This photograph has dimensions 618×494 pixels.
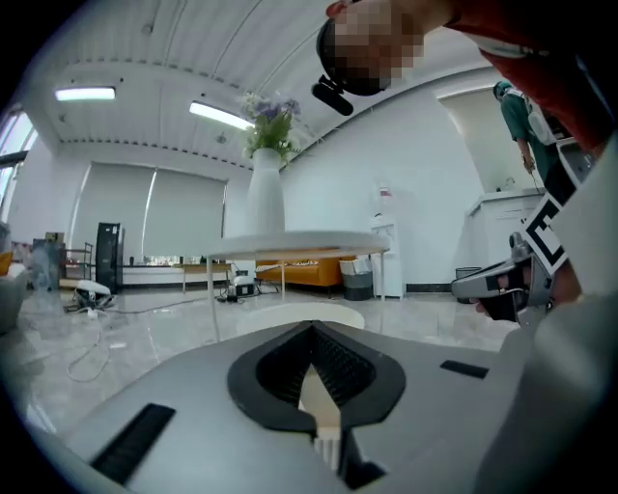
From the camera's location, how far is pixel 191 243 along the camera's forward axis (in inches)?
99.63

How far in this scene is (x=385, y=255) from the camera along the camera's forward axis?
1.34 metres

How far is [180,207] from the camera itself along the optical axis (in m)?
2.37

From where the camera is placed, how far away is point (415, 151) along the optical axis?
4.287ft

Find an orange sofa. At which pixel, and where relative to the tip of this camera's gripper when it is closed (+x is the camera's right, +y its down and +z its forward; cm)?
(309, 270), offset (-0.8, 18.3, 142.4)

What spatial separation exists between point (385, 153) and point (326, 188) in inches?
38.28

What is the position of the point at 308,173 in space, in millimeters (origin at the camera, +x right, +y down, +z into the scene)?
(-17, -1335, 2408)

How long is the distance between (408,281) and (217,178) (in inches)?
160.85

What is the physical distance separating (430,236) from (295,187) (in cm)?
226.6

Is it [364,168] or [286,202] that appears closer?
[364,168]

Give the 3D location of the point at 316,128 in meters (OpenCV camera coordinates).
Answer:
(0.113, -2.016, 2.044)

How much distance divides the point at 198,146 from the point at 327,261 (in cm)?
317.1

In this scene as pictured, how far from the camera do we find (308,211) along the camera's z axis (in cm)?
240.1

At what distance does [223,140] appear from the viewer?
2.11m

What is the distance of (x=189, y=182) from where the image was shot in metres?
2.49

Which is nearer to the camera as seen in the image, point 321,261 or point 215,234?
point 321,261

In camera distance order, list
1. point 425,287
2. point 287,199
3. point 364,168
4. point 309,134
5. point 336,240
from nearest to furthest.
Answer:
point 336,240, point 425,287, point 364,168, point 309,134, point 287,199

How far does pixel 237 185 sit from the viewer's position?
3.21 metres

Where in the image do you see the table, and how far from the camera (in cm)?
[290,241], 20.8 cm
